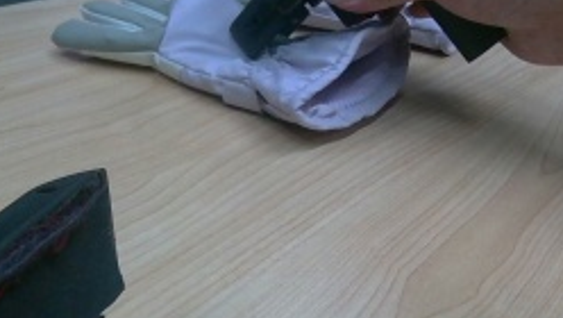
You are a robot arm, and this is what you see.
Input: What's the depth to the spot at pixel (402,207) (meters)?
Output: 0.213 meters
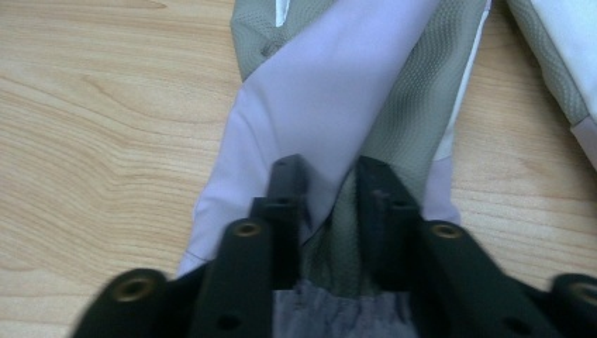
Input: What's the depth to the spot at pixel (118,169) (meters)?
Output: 0.144 meters
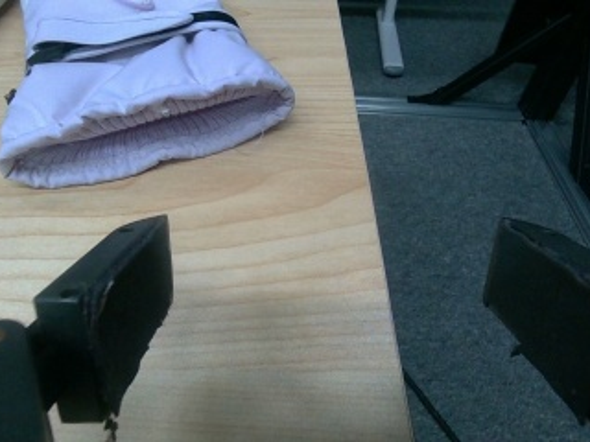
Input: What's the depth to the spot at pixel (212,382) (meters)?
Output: 0.113 meters
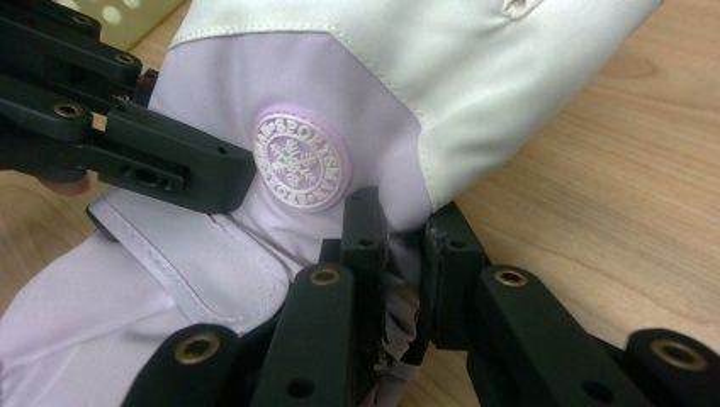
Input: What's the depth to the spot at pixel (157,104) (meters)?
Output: 0.092 meters
